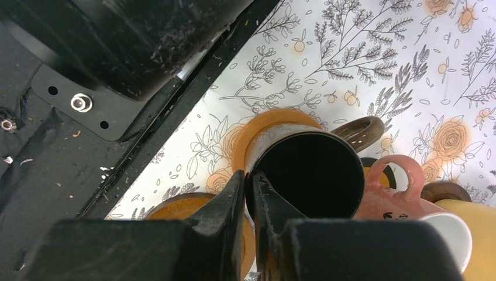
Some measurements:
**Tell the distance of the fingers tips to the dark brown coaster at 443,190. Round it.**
Approximately 24 centimeters.

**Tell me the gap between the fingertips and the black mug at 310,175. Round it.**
Approximately 5 centimeters.

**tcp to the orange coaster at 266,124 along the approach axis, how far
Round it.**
Approximately 7 centimeters.

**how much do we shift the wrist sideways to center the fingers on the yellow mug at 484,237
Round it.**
Right 20 centimeters.

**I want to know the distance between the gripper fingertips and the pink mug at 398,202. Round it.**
Approximately 12 centimeters.

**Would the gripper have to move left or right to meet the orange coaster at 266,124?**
Right.

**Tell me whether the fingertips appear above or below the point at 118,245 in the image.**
Above.

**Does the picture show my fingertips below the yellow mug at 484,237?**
No.

